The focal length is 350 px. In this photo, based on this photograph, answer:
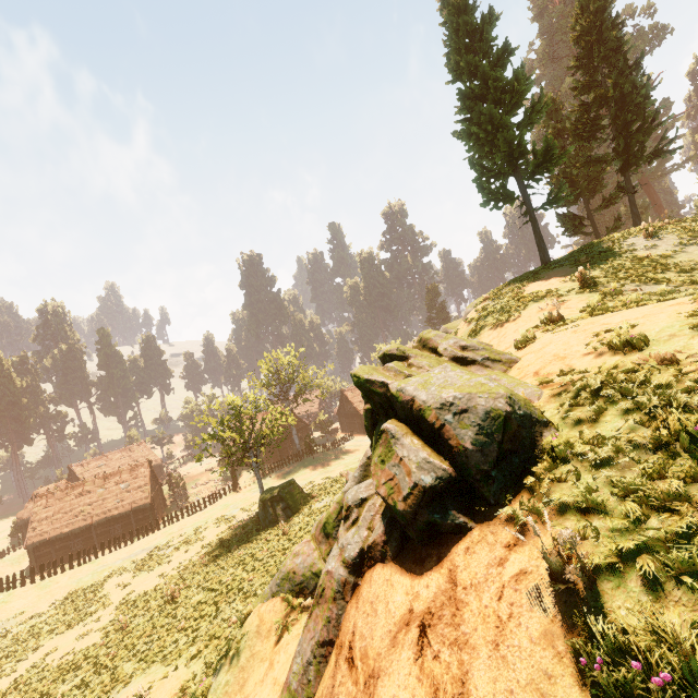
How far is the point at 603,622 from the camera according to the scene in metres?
3.01

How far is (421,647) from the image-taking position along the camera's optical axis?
160 inches

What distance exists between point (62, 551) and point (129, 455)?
2579 cm

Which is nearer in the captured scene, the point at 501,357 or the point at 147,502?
the point at 501,357

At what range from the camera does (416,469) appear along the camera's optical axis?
195 inches

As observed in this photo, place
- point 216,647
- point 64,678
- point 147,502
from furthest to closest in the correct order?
point 147,502 > point 64,678 > point 216,647

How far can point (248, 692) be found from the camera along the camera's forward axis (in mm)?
7531

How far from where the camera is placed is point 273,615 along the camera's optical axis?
28.5 feet

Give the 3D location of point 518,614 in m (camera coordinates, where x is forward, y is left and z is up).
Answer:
(3.52, -1.71, -2.68)

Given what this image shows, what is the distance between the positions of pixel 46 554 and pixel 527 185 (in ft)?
188

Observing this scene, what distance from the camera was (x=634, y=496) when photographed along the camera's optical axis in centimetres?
352

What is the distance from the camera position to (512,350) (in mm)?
10508

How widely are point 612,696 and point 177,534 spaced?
123ft

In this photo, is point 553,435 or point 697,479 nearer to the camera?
point 697,479

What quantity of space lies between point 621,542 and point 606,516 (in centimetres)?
27

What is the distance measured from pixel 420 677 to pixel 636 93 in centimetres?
3058

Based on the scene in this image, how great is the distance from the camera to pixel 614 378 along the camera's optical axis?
489 cm

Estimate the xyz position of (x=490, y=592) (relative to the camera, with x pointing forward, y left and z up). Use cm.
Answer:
(386, -156, -270)

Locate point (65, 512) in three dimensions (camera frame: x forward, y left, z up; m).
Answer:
(41.06, 33.30, -19.18)

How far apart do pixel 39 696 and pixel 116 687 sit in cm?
588

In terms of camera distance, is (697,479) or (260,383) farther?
(260,383)

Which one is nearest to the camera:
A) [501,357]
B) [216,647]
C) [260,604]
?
[501,357]

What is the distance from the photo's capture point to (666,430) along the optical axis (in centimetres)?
385
